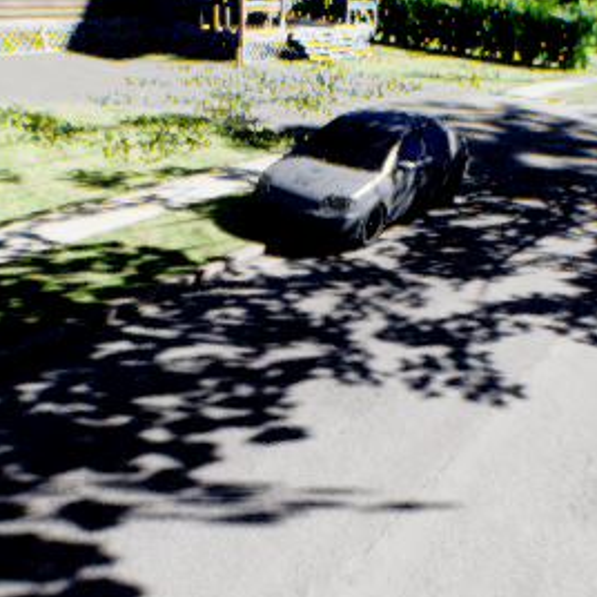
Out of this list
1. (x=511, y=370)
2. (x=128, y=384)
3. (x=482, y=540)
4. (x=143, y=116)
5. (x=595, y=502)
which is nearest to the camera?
(x=482, y=540)

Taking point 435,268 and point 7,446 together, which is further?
point 435,268

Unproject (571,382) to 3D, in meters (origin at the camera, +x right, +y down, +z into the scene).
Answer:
(3.10, 0.98, 7.96)

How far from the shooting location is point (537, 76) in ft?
106

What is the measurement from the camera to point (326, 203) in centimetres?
1078

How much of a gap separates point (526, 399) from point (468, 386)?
63 cm

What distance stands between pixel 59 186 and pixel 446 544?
1022cm

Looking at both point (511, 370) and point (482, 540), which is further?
point (511, 370)

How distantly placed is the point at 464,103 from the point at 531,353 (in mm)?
17537

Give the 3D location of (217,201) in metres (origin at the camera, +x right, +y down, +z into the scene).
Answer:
(-1.39, -1.61, 12.67)

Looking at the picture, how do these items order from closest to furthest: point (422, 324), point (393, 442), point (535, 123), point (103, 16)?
point (393, 442) < point (422, 324) < point (535, 123) < point (103, 16)

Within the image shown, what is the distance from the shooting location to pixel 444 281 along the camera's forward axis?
34.1ft

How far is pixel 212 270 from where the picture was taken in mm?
9981

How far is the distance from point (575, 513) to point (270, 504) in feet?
8.60

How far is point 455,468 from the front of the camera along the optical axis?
6353mm

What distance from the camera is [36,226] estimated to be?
36.1ft

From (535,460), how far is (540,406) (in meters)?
1.01

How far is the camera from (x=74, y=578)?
492 centimetres

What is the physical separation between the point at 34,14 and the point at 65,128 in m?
11.8

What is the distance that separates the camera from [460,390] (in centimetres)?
762

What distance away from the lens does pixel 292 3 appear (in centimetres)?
4194

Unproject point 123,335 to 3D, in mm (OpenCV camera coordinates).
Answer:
(-2011, 464, 8293)

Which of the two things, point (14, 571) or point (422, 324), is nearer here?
point (14, 571)
